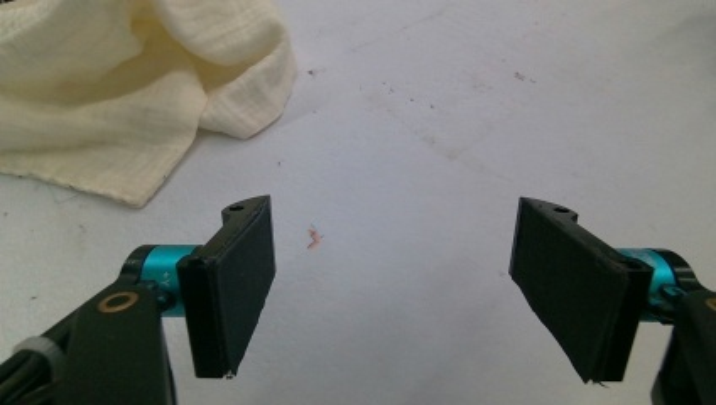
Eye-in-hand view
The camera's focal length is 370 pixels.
I'd like the distance from the camera to pixel (16, 149). I need it in centimeters. A rough figure will do. Leave out the unit. -> 20
For this image, determine the depth of pixel (352, 387). I need it in centimeters. A rough figure will do. Leave out the unit. -> 14
Seen from the camera, which is farther off, pixel (75, 287) or pixel (134, 37)? -> pixel (134, 37)
Camera-to-pixel (102, 64) range, in centimeters? A rough figure will do. Leave out the unit. -> 19
Where along the depth axis is pixel (379, 255), counting from the camera, in centimeters? A rough figure will do. Leave out the unit. -> 17
So how far away from us is pixel (146, 240) in this picture, in centimeters? A rough figure will do. Leave out the unit. -> 17
